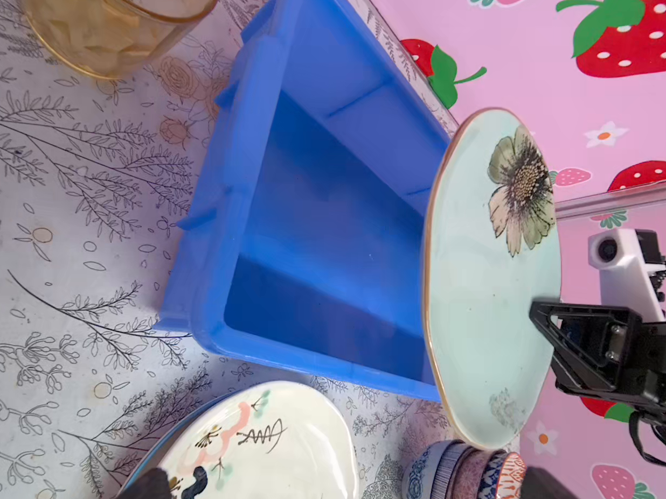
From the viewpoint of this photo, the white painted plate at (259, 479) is 270 mm away.
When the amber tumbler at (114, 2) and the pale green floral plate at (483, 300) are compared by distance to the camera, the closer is the amber tumbler.
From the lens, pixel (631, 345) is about 270 mm away.
